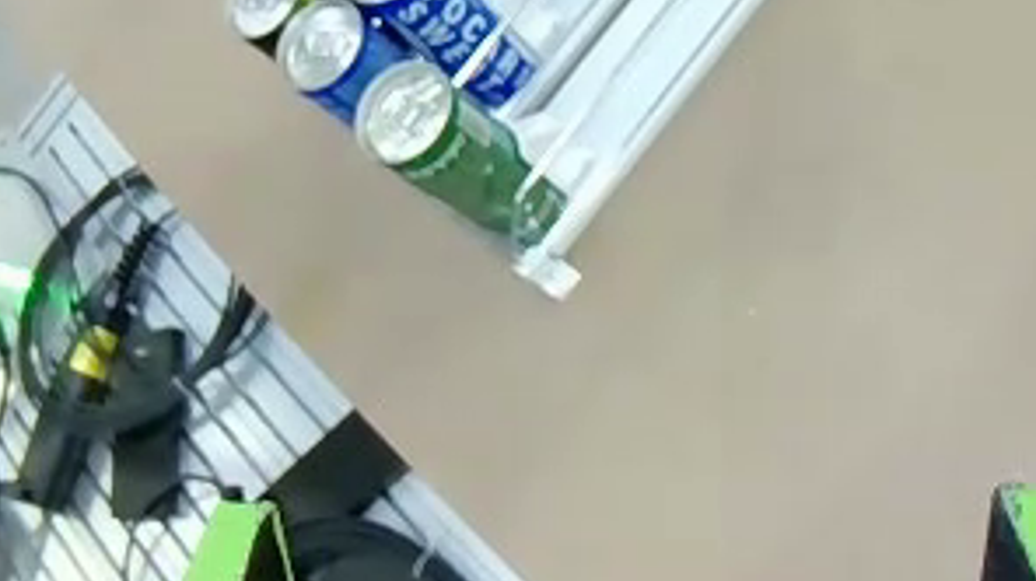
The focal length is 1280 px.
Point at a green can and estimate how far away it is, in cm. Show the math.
Pixel: (421, 124)
Endpoints: (435, 195), (489, 117)
Size in the image = sqrt((489 - 435)**2 + (195 - 117)**2) = 95 px
Actual size ~ 4.5 cm
Depth = focal length * actual size / size in the image = 1280 * 4.5 / 95 = 60.6 cm
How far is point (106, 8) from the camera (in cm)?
92.5
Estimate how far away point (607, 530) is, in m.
0.623
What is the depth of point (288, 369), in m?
0.908
